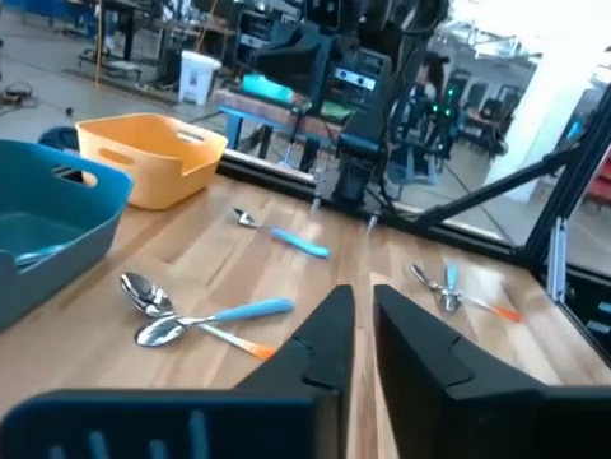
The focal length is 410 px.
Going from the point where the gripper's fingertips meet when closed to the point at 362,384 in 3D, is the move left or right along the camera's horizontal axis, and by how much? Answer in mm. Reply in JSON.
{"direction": "right", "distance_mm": 33}

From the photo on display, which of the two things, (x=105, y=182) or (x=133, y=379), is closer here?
(x=133, y=379)

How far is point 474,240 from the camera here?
76.5 centimetres

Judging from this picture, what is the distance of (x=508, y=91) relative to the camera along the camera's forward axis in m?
4.205

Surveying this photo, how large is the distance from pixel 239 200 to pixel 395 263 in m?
0.264

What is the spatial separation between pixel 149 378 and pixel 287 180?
1.737 ft

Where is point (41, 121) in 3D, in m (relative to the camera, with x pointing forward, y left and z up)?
(3.238, 2.004, 0.818)

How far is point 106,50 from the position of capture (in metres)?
4.726

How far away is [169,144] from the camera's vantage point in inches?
27.28

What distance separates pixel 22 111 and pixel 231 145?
8.121 feet

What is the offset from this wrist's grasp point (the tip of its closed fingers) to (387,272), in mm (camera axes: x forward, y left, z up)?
(464, -99, -40)

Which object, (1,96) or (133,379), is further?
(1,96)

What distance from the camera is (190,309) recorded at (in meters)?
0.386

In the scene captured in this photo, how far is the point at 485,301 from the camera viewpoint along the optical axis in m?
0.576

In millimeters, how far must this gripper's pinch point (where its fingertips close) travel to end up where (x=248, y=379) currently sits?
54

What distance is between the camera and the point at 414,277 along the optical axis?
1.914 feet

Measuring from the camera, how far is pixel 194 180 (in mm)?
594

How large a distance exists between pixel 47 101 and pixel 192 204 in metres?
3.885

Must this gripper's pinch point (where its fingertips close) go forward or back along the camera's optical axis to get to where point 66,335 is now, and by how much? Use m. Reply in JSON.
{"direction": "forward", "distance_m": 0.209}

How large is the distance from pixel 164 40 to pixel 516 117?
3.928 metres

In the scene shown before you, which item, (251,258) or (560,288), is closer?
(251,258)

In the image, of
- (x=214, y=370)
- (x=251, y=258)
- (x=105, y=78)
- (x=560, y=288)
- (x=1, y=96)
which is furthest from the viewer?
(x=105, y=78)

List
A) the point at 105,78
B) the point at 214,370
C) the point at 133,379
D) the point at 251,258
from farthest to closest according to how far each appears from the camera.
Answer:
the point at 105,78 > the point at 251,258 > the point at 214,370 > the point at 133,379

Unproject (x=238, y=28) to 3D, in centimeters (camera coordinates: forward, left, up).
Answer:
(45.2, 7.2, 21.7)

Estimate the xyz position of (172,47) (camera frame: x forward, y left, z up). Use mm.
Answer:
(4685, 1476, 2022)

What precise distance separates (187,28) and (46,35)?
69.46 inches

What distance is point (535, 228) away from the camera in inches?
28.64
